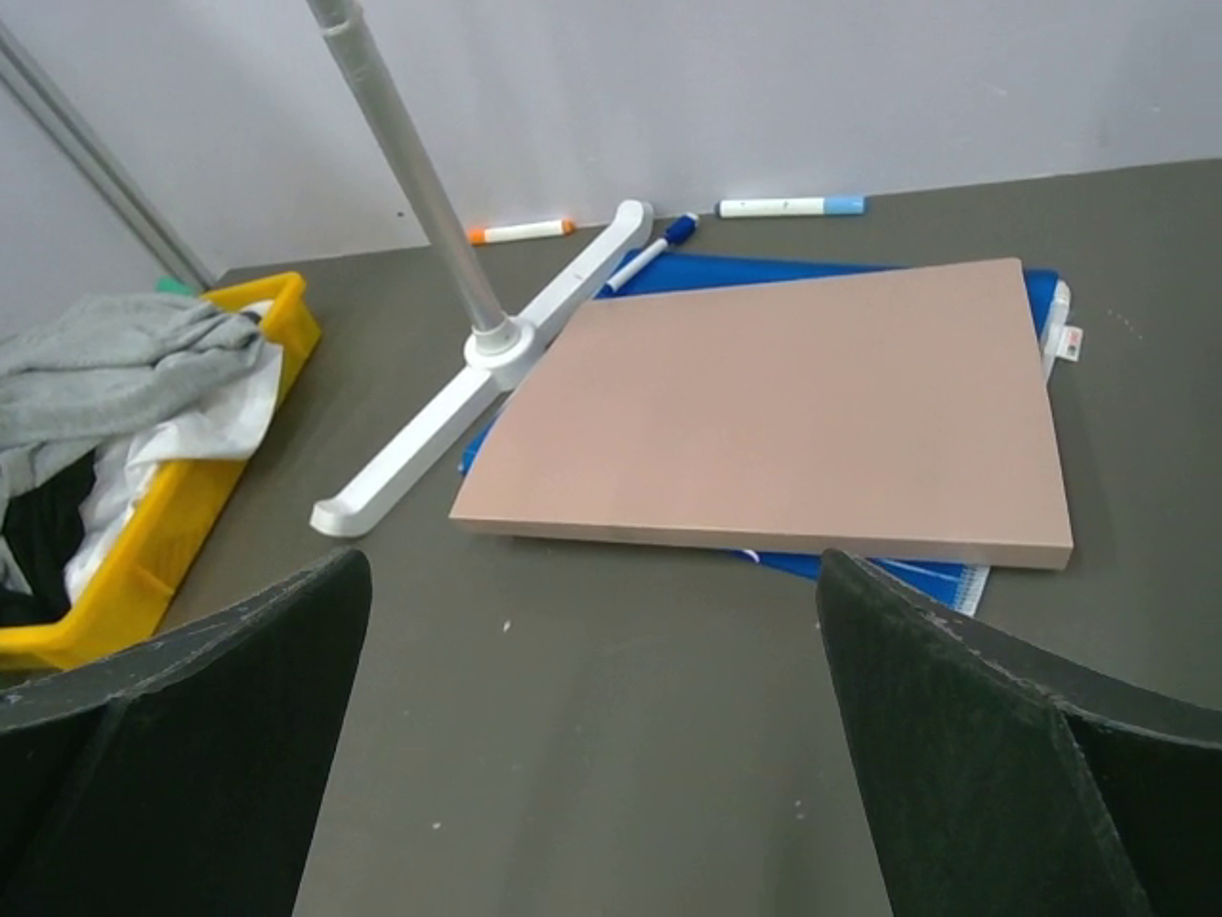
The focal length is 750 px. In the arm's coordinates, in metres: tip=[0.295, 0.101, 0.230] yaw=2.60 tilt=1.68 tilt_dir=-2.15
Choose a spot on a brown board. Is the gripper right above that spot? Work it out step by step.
Brown board: pixel (867, 415)
Going straight down, the gripper lands at: (767, 894)
Gap right in the image ≈ 0.093 m
Gap up in the image ≈ 0.212 m
Image right, in the arm's axes = (cos(yaw), sin(yaw)) = (cos(2.60), sin(2.60)) = (-0.857, 0.516)
Image up, in the arm's axes = (-sin(yaw), cos(yaw)) = (-0.516, -0.857)
Move = gap right × image right + gap up × image up = 0.093 × (-0.857, 0.516) + 0.212 × (-0.516, -0.857) = (-0.189, -0.134) m
New position = tip + move = (0.295, 0.101) + (-0.189, -0.134) = (0.106, -0.033) m
Length of the move = √((-0.189)² + (-0.134)²) = 0.232 m
Lined up (within 0.02 m)? 0.232 ≥ 0.02, so no
